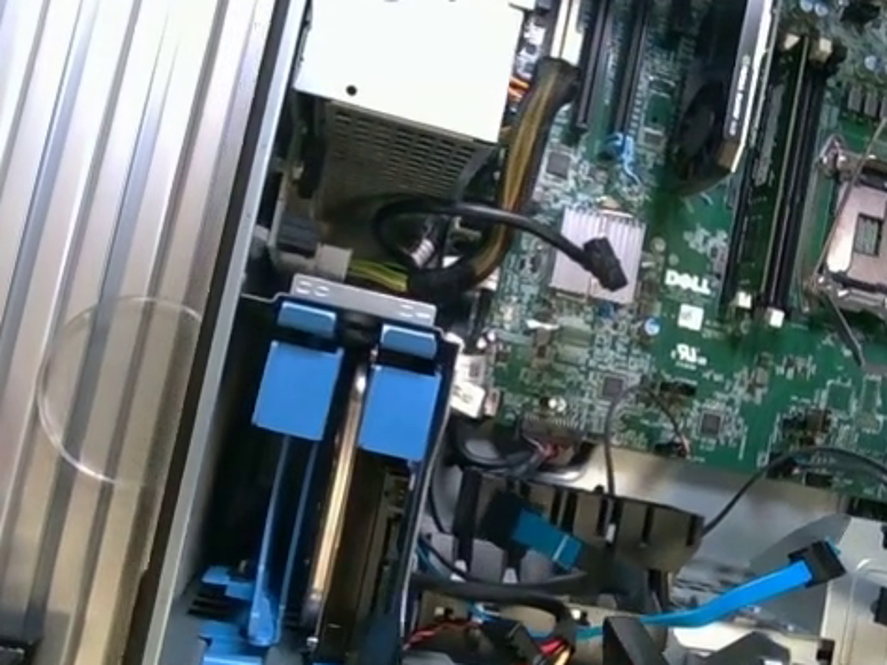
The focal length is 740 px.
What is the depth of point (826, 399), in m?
0.406
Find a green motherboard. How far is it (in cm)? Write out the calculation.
Location: (755, 388)
Opposite edges: (711, 463), (828, 2)
Size in the image = sqrt((828 - 711)^2 + (463 - 2)^2) = 476 px
Physical size: about 26.1 cm
Depth = focal length * physical size / size in the image = 740 * 26.1 / 476 = 40.6 cm
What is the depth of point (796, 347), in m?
0.403
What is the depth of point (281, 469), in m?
0.243
